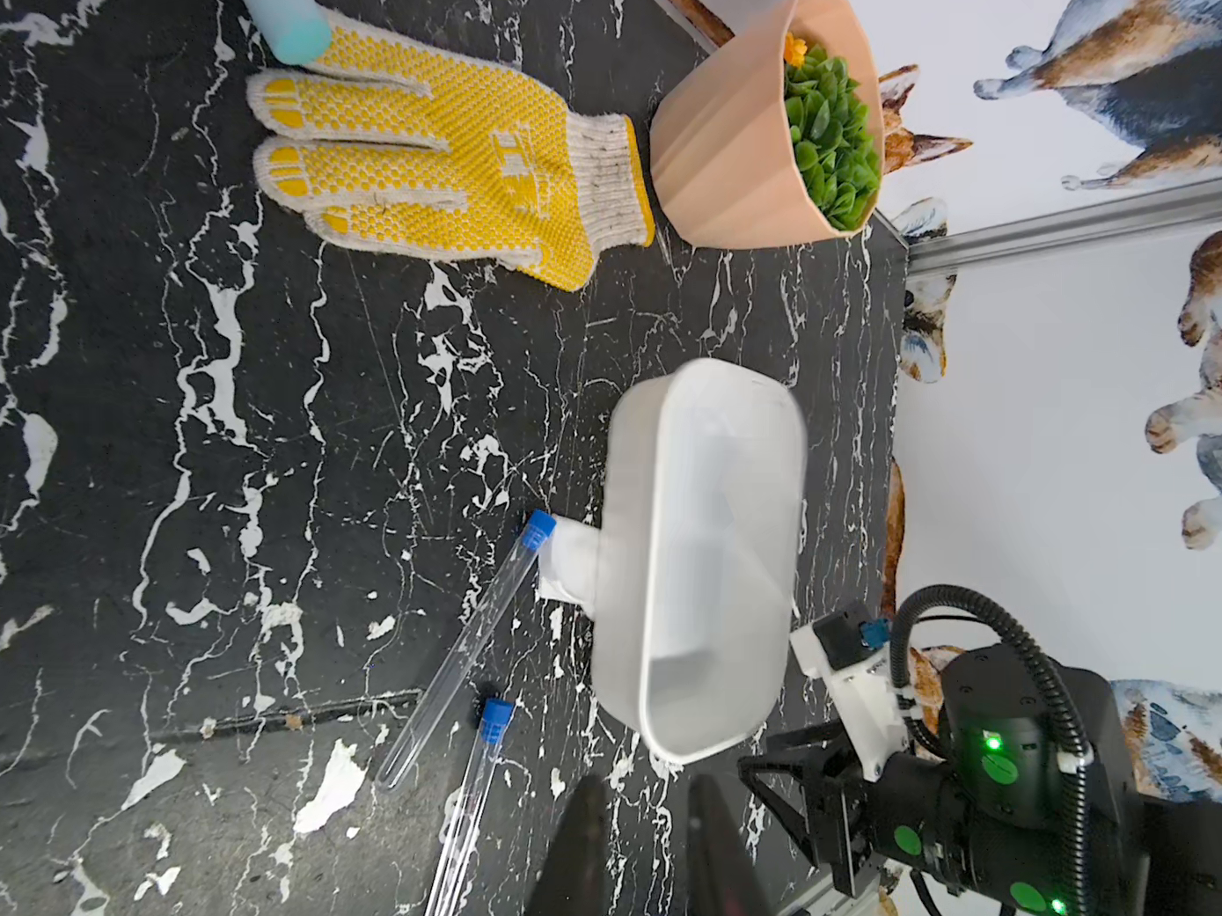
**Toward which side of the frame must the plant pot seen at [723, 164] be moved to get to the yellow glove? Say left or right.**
left

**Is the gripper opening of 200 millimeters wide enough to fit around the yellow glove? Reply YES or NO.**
YES

